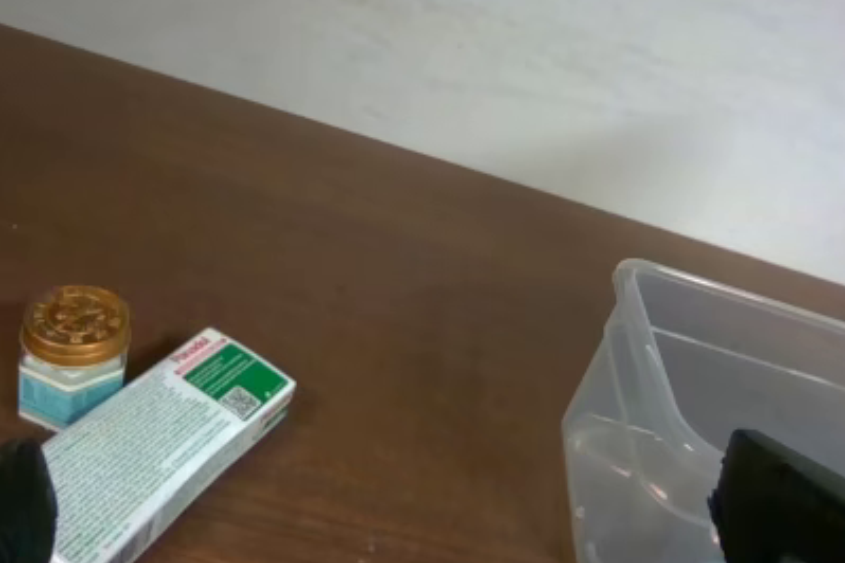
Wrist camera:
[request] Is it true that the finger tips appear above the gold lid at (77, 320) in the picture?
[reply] No
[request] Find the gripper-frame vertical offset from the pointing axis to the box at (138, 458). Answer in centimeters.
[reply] 11.2 centimeters down
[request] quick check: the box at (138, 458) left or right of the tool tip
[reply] Left
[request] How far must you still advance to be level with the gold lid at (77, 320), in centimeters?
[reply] About 15.3 centimeters
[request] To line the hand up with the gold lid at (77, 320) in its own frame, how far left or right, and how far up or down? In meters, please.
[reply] 0.122 meters left, 0.077 meters down
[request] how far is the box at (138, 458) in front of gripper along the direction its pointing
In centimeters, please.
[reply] About 11.5 centimeters
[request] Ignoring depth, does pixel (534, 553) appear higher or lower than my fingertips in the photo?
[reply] Lower
